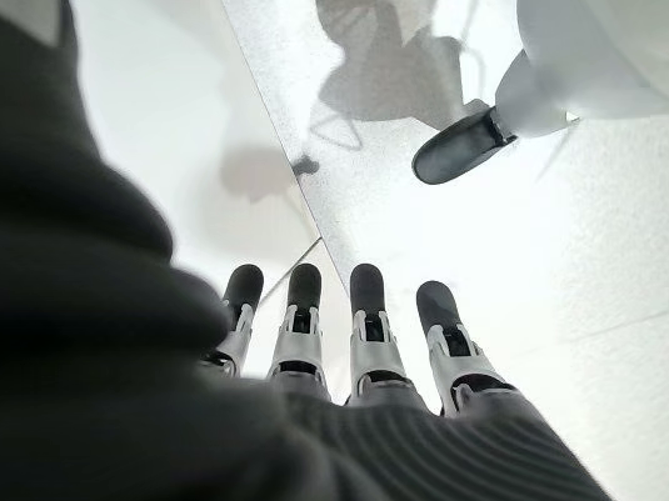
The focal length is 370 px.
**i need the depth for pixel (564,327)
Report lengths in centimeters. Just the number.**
58.8

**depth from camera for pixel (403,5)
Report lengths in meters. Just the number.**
0.528

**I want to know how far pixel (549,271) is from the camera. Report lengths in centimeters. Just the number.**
57.8

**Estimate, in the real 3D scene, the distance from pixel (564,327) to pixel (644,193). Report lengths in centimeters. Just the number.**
21.3

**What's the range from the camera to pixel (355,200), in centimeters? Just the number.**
58.6

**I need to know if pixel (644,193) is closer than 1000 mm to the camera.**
Yes.

